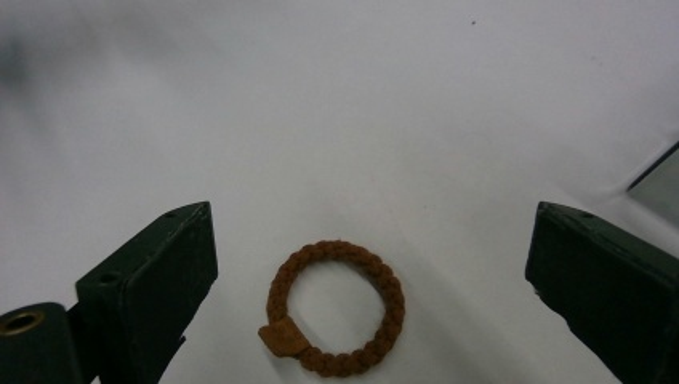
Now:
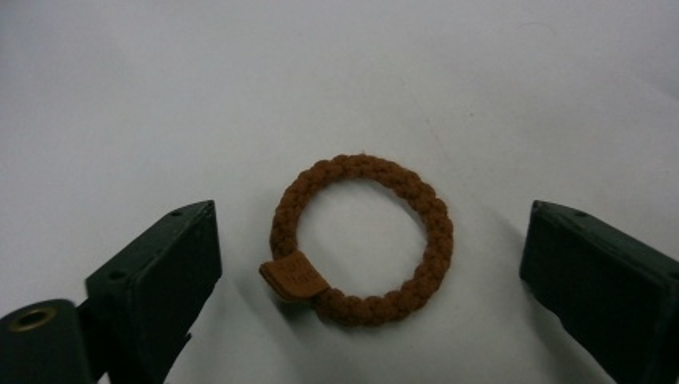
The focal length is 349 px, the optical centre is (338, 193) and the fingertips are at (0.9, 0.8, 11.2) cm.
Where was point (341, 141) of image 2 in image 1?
[323, 228]
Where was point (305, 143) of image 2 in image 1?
[295, 227]
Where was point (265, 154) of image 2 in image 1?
[264, 236]
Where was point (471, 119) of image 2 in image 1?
[424, 210]
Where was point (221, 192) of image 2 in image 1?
[229, 264]
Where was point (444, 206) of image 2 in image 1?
[398, 283]
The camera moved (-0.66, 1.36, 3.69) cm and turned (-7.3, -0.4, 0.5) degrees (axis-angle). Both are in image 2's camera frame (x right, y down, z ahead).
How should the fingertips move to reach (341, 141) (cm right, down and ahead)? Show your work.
Match in image 1: (323, 228)
Lens distortion: small
Without the rotation = (323, 228) rotated by (7.3, 0.4, -0.5) degrees = (326, 184)
Disparity in y = 184 − 141 = 43 px
Pixels from centre = 184 − 193 = -9 px
Depth = (focal length × move down − pixels from centre × move ahead) ÷ disparity = (349 × 1.36 − (-9) × 3.69) ÷ 43 = (474.64 − (-33.21)) ÷ 43 = 507.85 ÷ 43 = 11.8 cm
Right of the camera = (x − centre x) × depth ÷ focal length = (341 − 338) × 11.8 ÷ 349 = 0.1 cm
Down from the camera = (y − centre y) × depth ÷ focal length = (141 − 193) × 11.8 ÷ 349 = -1.8 cm
Offset = (right, down, depth) − fingertips = (0.1, -1.8, 11.8) − (0.9, 0.8, 11.2) = (-0.8, -2.6, 0.6) cm
Is that point where the fingertips would close? no
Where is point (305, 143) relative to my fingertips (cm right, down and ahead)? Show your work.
Match in image 1: (295, 227)
Lens distortion: small
Without the rotation = (295, 227) rotated by (7.3, 0.4, -0.5) degrees = (298, 183)
Disparity in y = 183 − 143 = 40 px
Pixels from centre = 183 − 193 = -10 px
Depth = (focal length × move down − pixels from centre × move ahead) ÷ disparity = (349 × 1.36 − (-10) × 3.69) ÷ 40 = (474.64 − (-36.9)) ÷ 40 = 511.54 ÷ 40 = 12.8 cm
Right of the camera = (x − centre x) × depth ÷ focal length = (305 − 338) × 12.8 ÷ 349 = -1.2 cm
Down from the camera = (y − centre y) × depth ÷ focal length = (143 − 193) × 12.8 ÷ 349 = -1.8 cm
Offset = (right, down, depth) − fingertips = (-1.2, -1.8, 12.8) − (0.9, 0.8, 11.2) = (-2.1, -2.6, 1.6) cm
Is that point where the fingertips would close? no
